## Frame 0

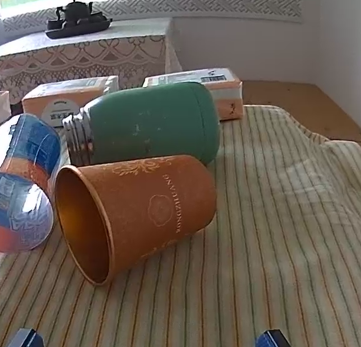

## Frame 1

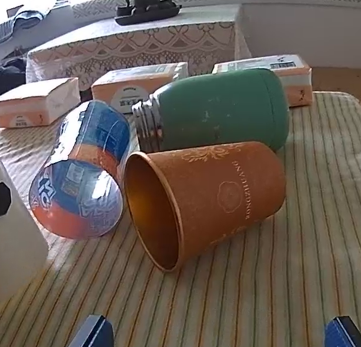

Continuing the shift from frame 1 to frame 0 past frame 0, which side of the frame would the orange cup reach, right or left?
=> Left.
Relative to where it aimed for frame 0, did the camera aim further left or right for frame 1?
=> Left.
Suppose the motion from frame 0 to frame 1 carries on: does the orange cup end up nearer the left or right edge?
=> Right.
